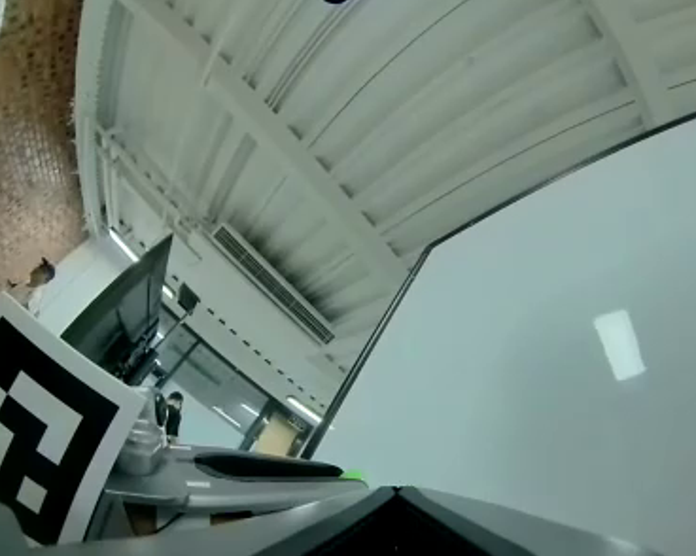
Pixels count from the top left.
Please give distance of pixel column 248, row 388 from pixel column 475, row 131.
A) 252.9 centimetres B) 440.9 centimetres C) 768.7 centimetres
B

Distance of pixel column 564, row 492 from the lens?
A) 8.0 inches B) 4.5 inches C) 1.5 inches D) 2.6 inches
D

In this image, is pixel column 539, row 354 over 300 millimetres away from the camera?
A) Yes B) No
B

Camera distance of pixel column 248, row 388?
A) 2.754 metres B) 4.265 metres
B

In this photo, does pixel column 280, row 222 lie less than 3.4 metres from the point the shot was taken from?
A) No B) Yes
B

